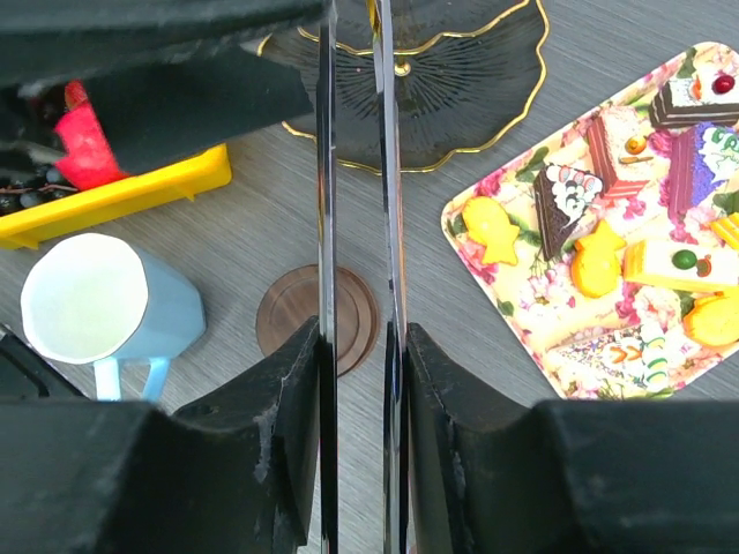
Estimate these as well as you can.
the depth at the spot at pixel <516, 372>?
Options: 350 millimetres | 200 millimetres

350 millimetres

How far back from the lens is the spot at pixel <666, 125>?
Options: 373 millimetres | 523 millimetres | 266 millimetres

373 millimetres

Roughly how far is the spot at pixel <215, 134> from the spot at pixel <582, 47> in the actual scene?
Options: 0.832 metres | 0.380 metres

0.380 metres

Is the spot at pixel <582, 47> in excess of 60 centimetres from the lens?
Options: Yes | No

No

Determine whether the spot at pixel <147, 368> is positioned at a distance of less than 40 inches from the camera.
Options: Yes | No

Yes

